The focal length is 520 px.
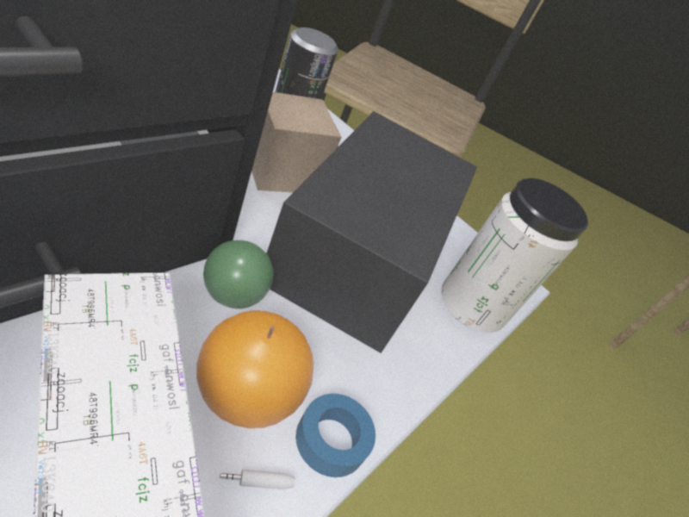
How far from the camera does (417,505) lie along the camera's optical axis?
1.123m

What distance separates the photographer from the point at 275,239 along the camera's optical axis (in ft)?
1.403

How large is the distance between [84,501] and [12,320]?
0.206 m

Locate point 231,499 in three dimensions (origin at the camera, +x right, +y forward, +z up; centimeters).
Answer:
(-7.2, 33.2, -15.4)

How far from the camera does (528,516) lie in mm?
1194

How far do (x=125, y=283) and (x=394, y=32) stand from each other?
2.583 meters

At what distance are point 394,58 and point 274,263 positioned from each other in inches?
53.75

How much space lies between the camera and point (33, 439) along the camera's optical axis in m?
0.317

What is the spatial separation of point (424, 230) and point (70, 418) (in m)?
0.297

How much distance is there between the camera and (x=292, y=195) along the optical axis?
0.412m

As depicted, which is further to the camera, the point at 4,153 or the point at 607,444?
the point at 607,444

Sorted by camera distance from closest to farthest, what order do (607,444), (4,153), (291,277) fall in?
(4,153), (291,277), (607,444)

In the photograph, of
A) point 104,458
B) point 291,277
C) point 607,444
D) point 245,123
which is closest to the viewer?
point 104,458

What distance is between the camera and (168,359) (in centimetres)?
27.0

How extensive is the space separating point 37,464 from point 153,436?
0.047 m

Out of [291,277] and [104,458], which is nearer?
[104,458]

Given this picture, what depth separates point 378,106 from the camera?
135.4 cm

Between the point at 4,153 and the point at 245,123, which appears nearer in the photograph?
the point at 4,153

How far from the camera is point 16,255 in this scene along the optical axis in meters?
0.314

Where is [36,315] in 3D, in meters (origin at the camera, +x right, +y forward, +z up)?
(-0.222, 0.374, -0.041)

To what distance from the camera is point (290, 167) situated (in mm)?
547

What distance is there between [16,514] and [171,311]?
14.1 centimetres

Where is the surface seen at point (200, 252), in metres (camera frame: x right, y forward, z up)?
(-0.120, 0.432, 0.005)
